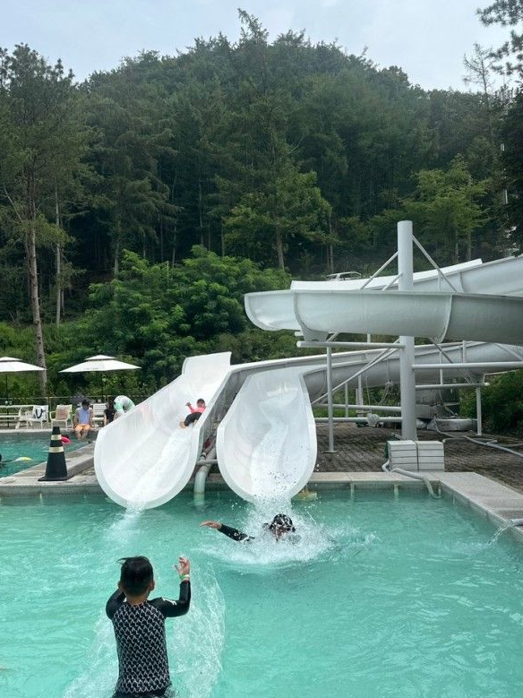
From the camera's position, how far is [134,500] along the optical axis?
26.2ft

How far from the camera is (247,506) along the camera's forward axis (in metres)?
8.69

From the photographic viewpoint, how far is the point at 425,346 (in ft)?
49.5

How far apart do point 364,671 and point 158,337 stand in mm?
20531

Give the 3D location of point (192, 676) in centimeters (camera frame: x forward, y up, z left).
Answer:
(423, -192, 40)

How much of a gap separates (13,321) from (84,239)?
25.6ft

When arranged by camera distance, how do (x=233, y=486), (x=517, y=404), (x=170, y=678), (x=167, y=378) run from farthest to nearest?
1. (x=167, y=378)
2. (x=517, y=404)
3. (x=233, y=486)
4. (x=170, y=678)

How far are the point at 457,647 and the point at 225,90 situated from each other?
40.9 m

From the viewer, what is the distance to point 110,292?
2913 cm

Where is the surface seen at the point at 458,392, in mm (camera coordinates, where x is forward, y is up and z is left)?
(18635, -1123, -5031)

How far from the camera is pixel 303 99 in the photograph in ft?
127

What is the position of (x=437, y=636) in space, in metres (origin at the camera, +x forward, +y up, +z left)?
(4.74, -1.88, -1.15)

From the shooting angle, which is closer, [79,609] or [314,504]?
[79,609]

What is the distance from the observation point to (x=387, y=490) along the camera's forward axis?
9121 millimetres

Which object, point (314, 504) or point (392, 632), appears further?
point (314, 504)

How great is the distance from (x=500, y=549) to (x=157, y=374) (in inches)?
725

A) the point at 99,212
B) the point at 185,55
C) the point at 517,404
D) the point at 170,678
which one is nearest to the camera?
the point at 170,678

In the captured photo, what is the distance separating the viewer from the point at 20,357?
28331 mm

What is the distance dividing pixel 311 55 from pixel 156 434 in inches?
1705

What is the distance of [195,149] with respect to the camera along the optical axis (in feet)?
122

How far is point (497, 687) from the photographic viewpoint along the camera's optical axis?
4038 mm

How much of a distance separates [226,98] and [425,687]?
38679 millimetres

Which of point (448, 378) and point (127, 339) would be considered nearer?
point (448, 378)
